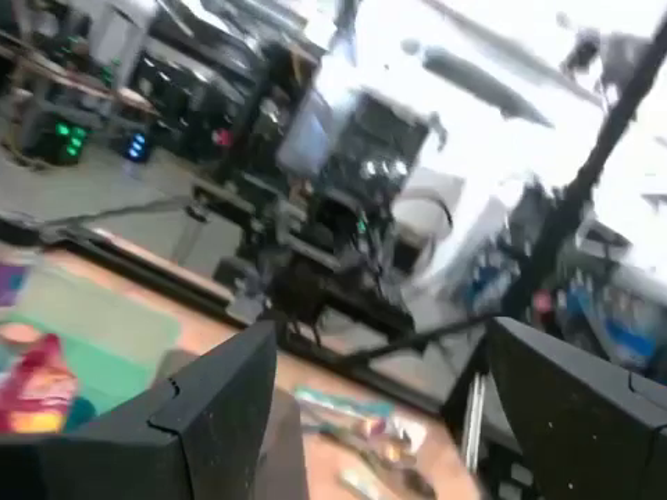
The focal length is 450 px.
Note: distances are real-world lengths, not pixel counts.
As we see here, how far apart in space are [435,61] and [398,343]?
374.8 centimetres

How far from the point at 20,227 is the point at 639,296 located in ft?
13.516

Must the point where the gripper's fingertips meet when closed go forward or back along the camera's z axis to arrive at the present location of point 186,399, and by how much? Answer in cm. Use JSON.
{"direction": "back", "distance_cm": 4.3}

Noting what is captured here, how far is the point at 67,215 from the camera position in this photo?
11.116ft

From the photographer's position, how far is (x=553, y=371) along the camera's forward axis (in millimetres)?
78

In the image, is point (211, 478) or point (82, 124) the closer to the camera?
point (211, 478)

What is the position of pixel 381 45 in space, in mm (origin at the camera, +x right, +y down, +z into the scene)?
(415, -1772, 3899)

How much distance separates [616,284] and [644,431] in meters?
4.160

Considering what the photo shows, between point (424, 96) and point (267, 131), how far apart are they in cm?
314.1

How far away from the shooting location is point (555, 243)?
2.494 feet

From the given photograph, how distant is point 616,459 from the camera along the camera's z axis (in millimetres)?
63

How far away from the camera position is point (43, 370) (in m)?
0.281

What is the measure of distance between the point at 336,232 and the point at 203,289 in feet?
1.082

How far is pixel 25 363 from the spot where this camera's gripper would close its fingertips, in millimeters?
266

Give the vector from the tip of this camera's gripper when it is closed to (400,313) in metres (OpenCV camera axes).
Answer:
(0.153, 0.134, 0.985)

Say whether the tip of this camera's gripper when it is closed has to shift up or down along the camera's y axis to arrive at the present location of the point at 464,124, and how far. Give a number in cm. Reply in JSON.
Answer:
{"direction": "up", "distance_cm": 115.8}

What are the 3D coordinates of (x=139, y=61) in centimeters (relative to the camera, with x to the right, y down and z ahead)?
(-210.1, -204.1, 489.1)

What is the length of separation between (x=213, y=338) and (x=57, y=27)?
477.0 centimetres

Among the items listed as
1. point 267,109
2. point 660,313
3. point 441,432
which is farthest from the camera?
point 660,313

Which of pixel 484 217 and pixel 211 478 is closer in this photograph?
pixel 211 478

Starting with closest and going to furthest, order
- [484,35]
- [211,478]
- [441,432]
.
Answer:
[211,478] → [441,432] → [484,35]

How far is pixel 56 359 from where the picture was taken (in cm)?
28.7

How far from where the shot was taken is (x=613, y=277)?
11.715 feet

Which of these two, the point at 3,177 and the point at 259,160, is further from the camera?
the point at 3,177

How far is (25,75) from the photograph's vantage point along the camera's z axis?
4082 mm

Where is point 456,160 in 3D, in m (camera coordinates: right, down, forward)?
(1.128, -0.821, 4.129)

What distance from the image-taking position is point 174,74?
4947 mm
